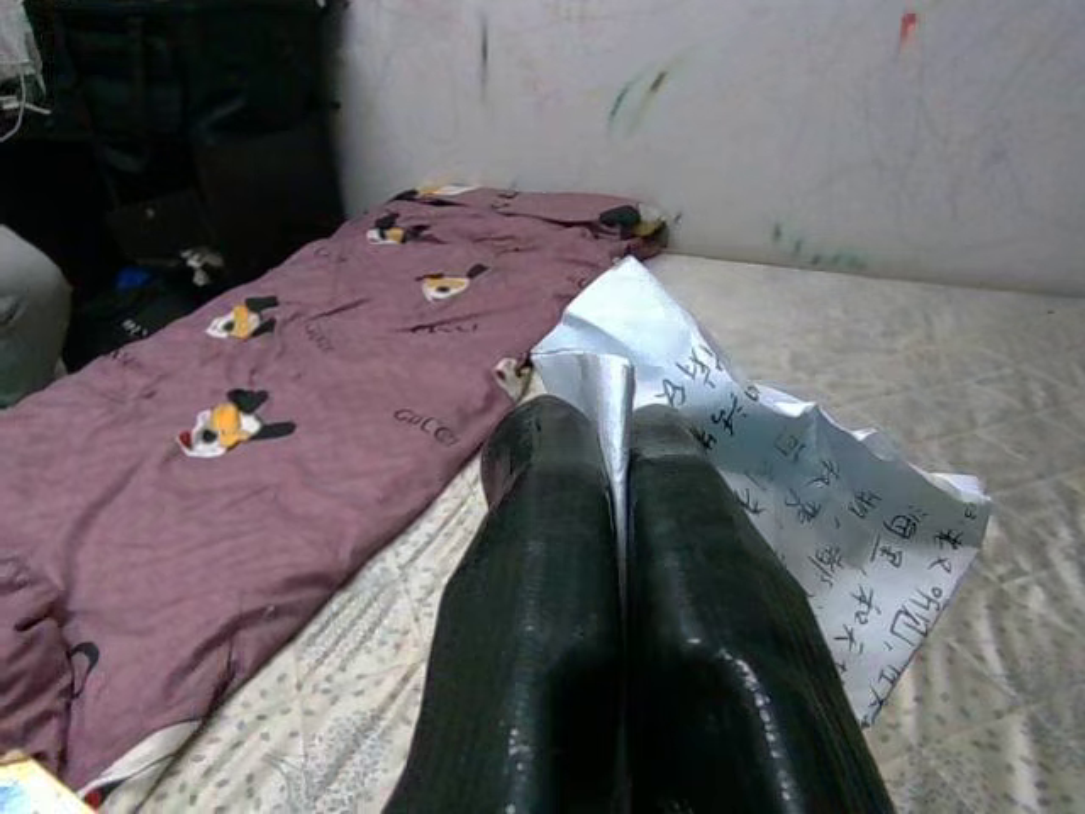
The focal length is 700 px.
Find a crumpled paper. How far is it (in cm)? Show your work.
Pixel: (799, 460)
Opposite edges: (609, 270), (936, 619)
Apparent size = sqrt((936 - 609)^2 + (619 - 270)^2) = 478 px
Physical size ≈ 7.4 cm
Depth = focal length * physical size / apparent size = 700 * 7.4 / 478 = 10.8 cm
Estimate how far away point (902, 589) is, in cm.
10.6
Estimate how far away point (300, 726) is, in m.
0.503
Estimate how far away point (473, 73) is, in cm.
135.6
